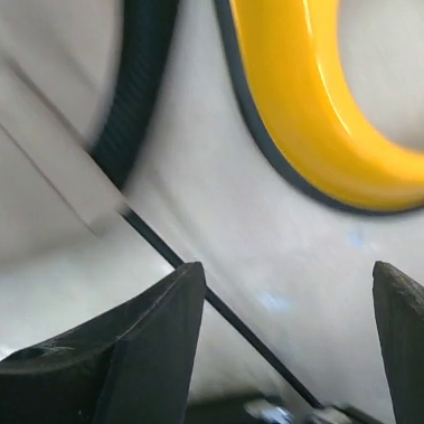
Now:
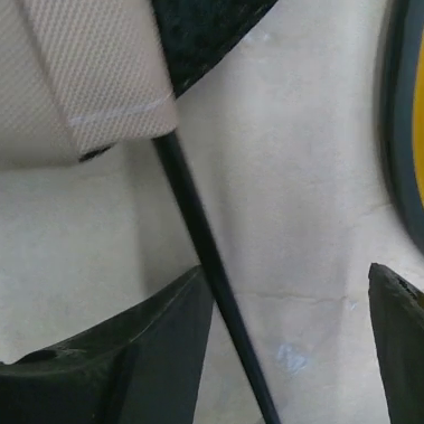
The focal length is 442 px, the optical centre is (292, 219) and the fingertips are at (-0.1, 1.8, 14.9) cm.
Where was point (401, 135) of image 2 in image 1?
[269, 147]
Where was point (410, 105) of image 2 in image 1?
[264, 129]
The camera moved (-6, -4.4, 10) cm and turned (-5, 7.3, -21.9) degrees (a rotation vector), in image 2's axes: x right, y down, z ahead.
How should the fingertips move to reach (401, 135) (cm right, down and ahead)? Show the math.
In image 1: (269, 147)
Lens distortion: small
Without the rotation = (269, 147) rotated by (5, -7.3, 21.9) degrees = (249, 92)
Shift in x = 249 − 401 = -152 px
Pixels from centre = 249 − 292 = -43 px
Depth = (focal length × move right − pixels from centre × move ahead) / shift = (442 × (-6) − (-43) × 10) / (-152) = (-2652 − (-430)) / (-152) = -2222 / (-152) = 14.6 cm
Right of the camera = (x − centre x) × depth / focal length = (401 − 292) × 14.6 / 442 = 3.6 cm
Down from the camera = (y − centre y) × depth / focal length = (135 − 219) × 14.6 / 442 = -2.8 cm
From the fingertips = (right, down, depth) − fingertips = (3.6, -2.8, 14.6) − (-0.1, 1.8, 14.9) = (3.7, -4.6, -0.3) cm
Between the fingers? no
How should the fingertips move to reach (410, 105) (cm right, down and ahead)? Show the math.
In image 1: (264, 129)
Lens distortion: small
Without the rotation = (264, 129) rotated by (5, -7.3, 21.9) degrees = (251, 73)
Shift in x = 251 − 410 = -159 px
Pixels from centre = 251 − 292 = -41 px
Depth = (focal length × move right − pixels from centre × move ahead) / shift = (442 × (-6) − (-41) × 10) / (-159) = (-2652 − (-410)) / (-159) = -2242 / (-159) = 14.1 cm
Right of the camera = (x − centre x) × depth / focal length = (410 − 292) × 14.1 / 442 = 3.8 cm
Down from the camera = (y − centre y) × depth / focal length = (105 − 219) × 14.1 / 442 = -3.6 cm
From the fingertips = (right, down, depth) − fingertips = (3.8, -3.6, 14.1) − (-0.1, 1.8, 14.9) = (3.9, -5.4, -0.8) cm
Between the fingers? no
